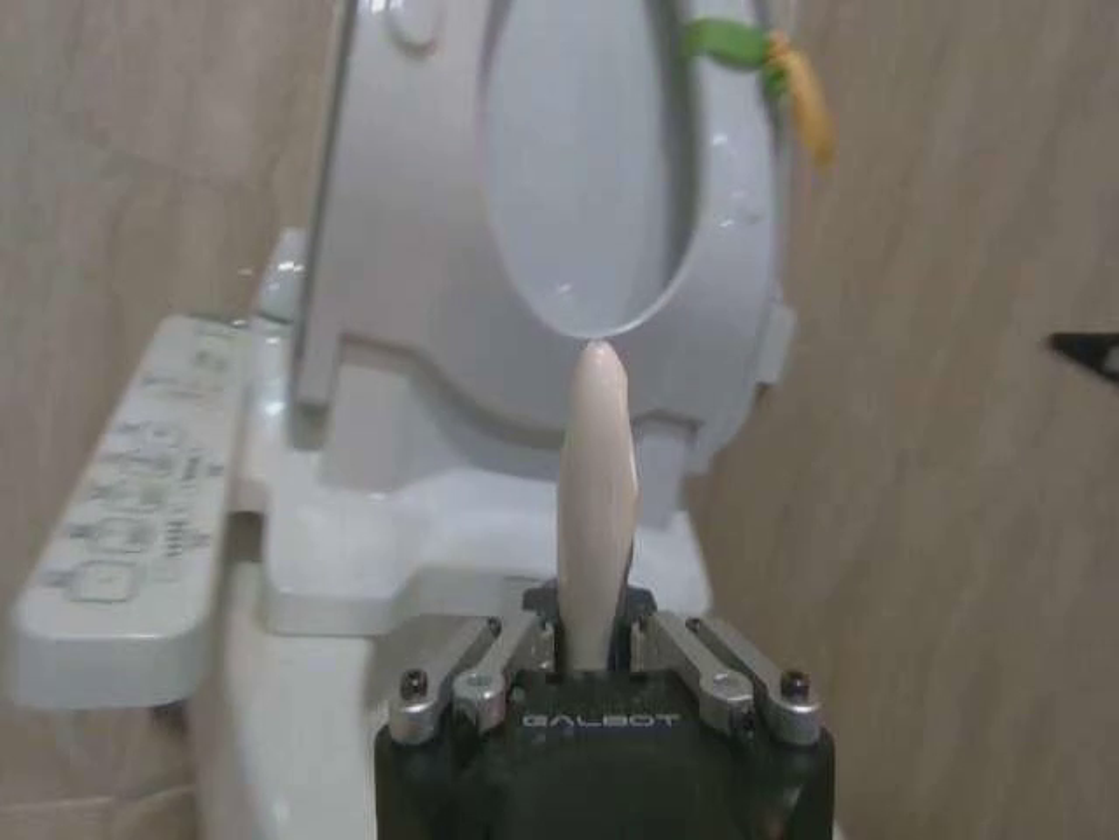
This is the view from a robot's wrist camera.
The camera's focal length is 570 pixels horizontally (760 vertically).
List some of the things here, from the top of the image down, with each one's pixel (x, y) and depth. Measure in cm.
green and yellow strap: [784, 69]; 48.5 cm
white toilet: [506, 186]; 46.3 cm

